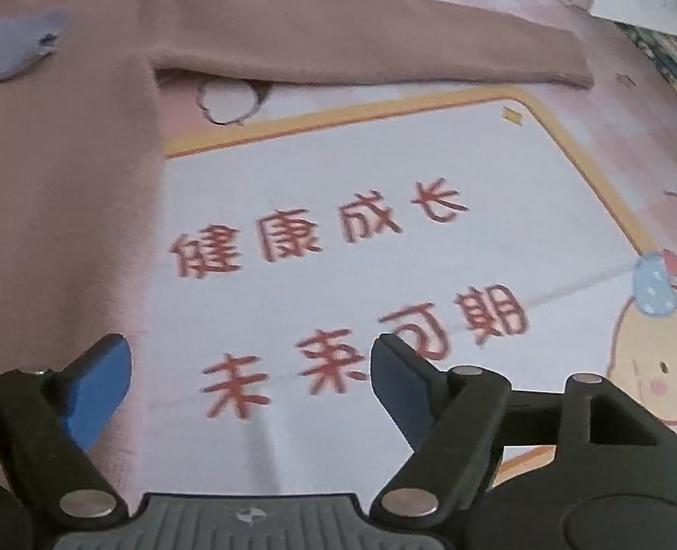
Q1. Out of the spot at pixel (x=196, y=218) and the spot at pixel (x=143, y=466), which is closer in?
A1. spot at pixel (x=143, y=466)

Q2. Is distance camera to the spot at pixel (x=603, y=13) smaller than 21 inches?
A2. Yes.

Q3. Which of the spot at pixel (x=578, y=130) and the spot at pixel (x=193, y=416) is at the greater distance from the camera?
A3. spot at pixel (x=578, y=130)

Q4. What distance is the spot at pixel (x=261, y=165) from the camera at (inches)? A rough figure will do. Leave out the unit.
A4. 10

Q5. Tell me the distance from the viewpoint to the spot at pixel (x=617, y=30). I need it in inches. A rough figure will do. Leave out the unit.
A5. 15

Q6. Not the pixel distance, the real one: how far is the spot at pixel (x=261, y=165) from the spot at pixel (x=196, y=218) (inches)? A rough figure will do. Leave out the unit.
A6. 2

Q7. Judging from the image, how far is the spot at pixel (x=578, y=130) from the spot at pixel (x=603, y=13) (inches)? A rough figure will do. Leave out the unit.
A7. 5

